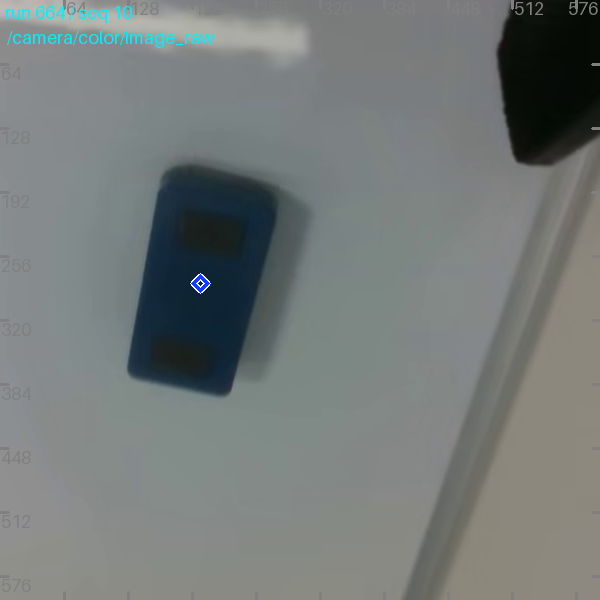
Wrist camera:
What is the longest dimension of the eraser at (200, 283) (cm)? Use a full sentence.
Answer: The true length of the eraser at (200, 283), not its pixel size, is 11.0 cm.
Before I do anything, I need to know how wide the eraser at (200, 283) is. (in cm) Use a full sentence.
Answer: The width across the eraser at (200, 283) works out to 5.5 cm.
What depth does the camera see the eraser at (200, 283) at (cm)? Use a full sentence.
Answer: The eraser at (200, 283) is at a depth of 38.5 cm.
